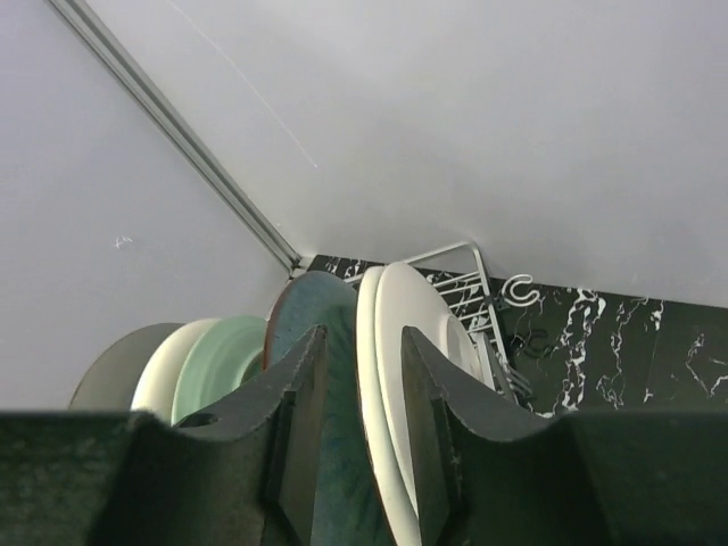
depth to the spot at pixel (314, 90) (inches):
20.5
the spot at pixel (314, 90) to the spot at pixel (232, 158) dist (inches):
10.5
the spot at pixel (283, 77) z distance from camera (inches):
20.7
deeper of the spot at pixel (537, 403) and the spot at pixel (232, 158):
spot at pixel (232, 158)
